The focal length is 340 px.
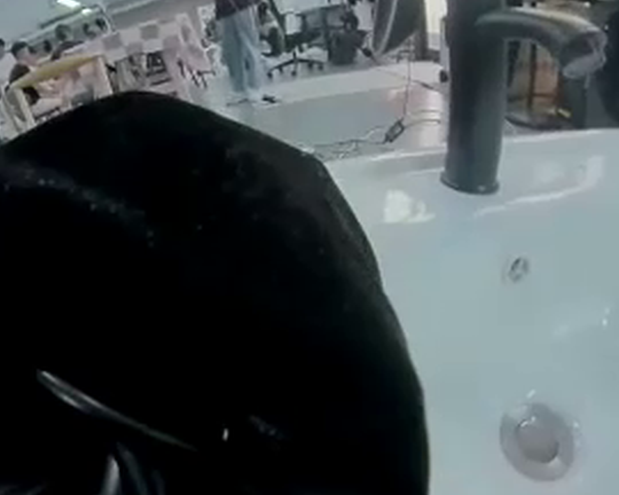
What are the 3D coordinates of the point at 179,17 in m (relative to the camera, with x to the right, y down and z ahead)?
(-0.478, -1.058, 1.382)

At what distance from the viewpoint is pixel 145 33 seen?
4.384 feet

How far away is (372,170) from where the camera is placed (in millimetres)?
297

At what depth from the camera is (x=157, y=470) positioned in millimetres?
75

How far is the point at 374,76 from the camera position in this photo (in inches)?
135.46

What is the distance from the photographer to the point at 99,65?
1.12 metres

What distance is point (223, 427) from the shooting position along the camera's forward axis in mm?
88

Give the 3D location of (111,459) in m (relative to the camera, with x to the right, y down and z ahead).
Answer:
(-0.048, 0.057, 0.070)

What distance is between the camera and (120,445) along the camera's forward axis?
73 mm

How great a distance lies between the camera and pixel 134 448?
0.07m

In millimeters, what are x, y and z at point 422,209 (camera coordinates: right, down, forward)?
(82, -27, 271)

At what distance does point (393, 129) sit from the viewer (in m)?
2.01
